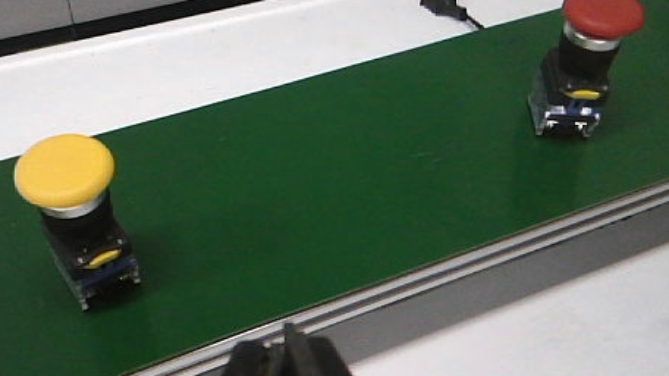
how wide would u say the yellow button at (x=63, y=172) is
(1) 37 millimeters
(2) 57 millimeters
1
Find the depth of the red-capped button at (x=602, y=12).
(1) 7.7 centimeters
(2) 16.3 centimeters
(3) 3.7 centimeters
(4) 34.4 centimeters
4
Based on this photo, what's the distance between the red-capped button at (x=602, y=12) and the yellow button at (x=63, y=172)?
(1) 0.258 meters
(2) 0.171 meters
1
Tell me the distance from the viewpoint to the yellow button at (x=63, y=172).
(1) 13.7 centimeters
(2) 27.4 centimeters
2
